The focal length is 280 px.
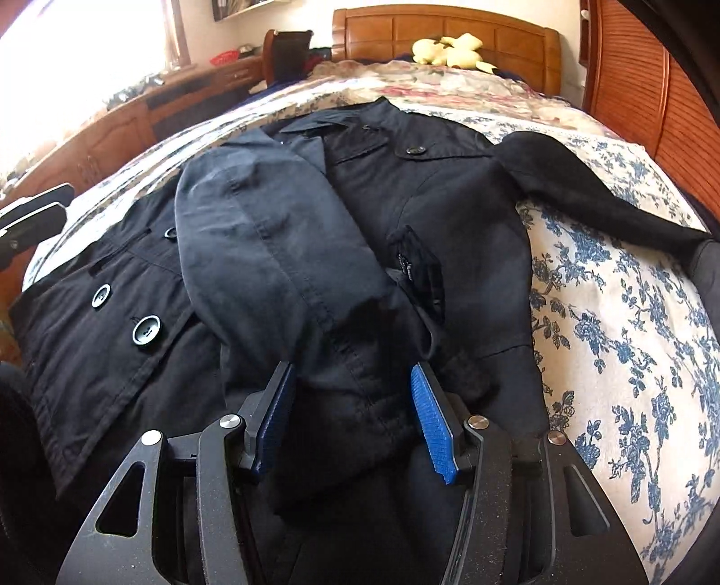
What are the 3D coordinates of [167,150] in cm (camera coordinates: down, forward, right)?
(-41.2, 56.3, -51.5)

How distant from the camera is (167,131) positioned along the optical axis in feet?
3.222

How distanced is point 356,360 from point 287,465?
5.4 cm

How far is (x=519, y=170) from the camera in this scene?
21.9cm

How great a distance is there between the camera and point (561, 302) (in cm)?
15.3

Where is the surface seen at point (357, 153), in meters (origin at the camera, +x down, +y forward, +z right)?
(-0.184, 0.319, 0.008)

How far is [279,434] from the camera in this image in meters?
0.083

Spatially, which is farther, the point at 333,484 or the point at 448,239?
the point at 448,239

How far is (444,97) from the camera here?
67.6 cm

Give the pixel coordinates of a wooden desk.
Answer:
(112, 131)

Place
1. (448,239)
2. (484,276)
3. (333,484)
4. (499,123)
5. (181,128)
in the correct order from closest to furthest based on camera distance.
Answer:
(333,484), (484,276), (448,239), (499,123), (181,128)

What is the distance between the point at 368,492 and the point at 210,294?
5.10 inches

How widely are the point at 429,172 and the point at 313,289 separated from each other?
195mm

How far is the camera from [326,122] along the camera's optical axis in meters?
0.396

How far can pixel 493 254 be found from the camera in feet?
0.529

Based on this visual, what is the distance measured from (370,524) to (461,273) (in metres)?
0.135

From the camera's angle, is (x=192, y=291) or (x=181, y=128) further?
(x=181, y=128)

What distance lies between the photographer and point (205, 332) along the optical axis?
5.46 inches
